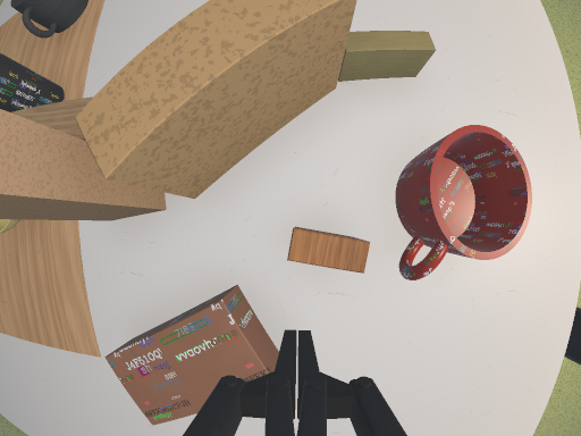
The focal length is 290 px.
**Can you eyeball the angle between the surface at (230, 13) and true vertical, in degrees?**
90

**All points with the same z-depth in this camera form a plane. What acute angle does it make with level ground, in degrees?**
3

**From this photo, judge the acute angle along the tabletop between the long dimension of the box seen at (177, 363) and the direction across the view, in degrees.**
30

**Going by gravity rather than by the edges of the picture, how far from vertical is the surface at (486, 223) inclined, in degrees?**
2

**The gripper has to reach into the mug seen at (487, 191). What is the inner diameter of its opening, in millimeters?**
77

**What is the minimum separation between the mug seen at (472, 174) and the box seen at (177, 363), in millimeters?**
113

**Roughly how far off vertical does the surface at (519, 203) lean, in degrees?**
0

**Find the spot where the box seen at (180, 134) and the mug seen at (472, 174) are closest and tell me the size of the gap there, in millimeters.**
87

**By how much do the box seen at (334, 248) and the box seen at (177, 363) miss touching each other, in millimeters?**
52

